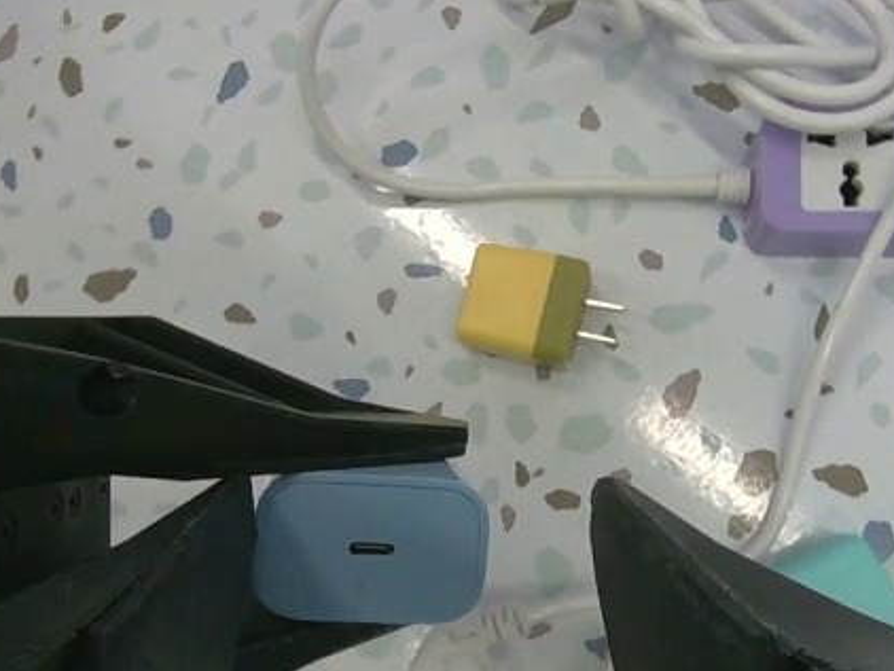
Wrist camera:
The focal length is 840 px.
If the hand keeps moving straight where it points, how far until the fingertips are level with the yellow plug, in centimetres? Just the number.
14.8
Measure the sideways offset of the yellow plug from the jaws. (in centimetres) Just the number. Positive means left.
-3.8
